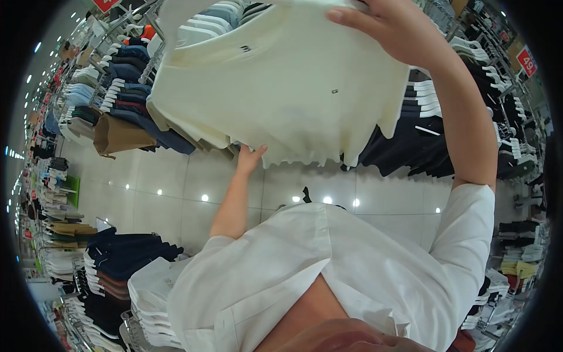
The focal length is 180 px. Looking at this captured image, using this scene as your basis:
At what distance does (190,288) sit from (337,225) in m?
0.310

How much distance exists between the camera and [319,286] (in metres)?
0.203

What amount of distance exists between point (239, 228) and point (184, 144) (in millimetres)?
844

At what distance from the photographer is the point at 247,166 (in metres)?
0.521

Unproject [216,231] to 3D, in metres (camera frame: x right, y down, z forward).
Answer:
(-0.173, 0.148, 0.445)

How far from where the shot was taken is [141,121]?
2.494ft

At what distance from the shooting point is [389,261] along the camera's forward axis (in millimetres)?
205

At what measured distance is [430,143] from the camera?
55.5cm

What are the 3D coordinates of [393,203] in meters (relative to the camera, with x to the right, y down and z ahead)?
(1.007, 0.245, 1.387)

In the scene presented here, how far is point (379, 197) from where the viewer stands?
4.642 ft

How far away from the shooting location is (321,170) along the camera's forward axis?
56.36 inches

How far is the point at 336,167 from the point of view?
1.336m

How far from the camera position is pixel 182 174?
1523 mm

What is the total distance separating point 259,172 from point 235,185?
3.005ft

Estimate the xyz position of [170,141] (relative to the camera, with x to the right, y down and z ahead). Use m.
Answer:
(-0.698, -0.218, 0.966)

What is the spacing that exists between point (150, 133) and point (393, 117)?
3.791 feet
